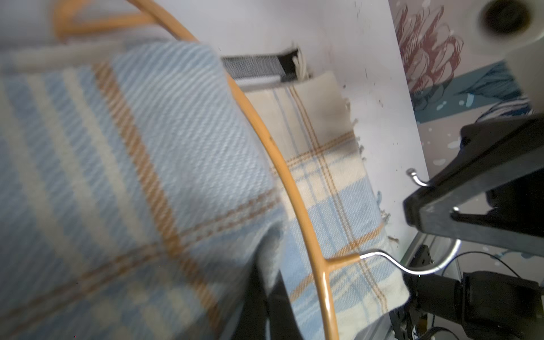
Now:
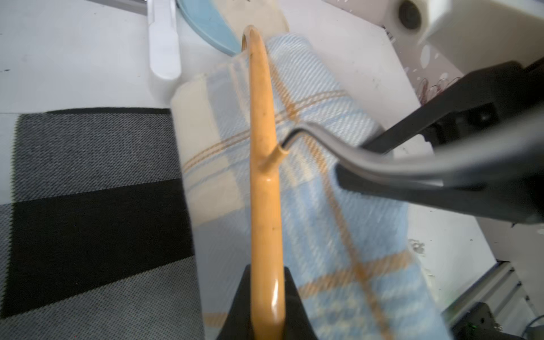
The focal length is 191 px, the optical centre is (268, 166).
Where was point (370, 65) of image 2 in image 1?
out of view
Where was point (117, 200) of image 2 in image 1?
out of view
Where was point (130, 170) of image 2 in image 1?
out of view
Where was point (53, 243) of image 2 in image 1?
out of view
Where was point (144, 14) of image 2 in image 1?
out of view
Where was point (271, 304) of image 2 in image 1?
moved
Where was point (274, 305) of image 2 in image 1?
moved
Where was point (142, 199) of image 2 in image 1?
out of view
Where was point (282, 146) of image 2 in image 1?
moved
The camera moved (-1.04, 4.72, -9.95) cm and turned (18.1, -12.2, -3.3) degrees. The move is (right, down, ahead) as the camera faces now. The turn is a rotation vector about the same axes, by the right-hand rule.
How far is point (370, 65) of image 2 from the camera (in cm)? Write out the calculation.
Same point in image 1: out of view, so can't triangulate
Estimated depth ~ 52.0 cm
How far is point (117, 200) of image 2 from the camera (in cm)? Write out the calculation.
Same point in image 1: out of view, so can't triangulate
Estimated depth ~ 17.6 cm
